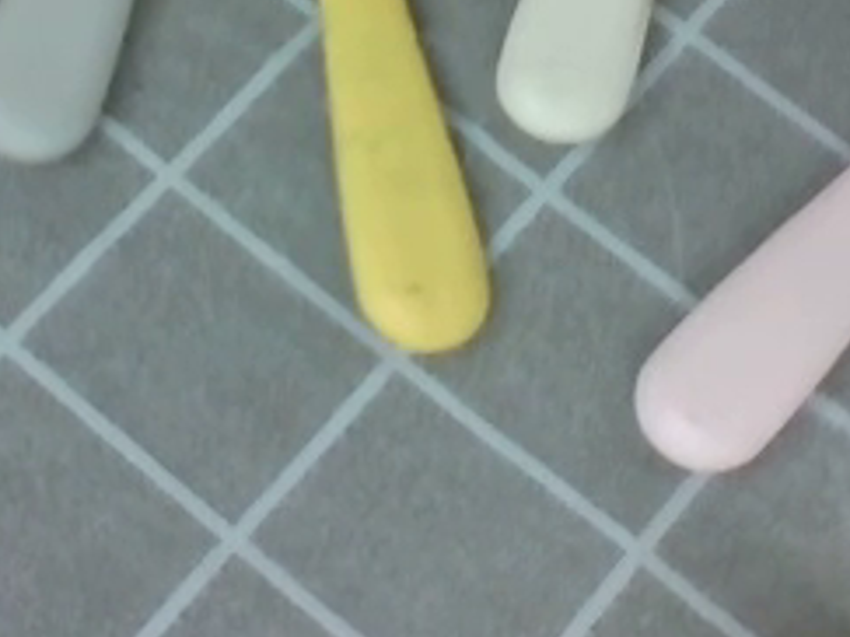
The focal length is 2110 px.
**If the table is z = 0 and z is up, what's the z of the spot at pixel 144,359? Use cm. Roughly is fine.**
0

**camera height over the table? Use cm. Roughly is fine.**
31

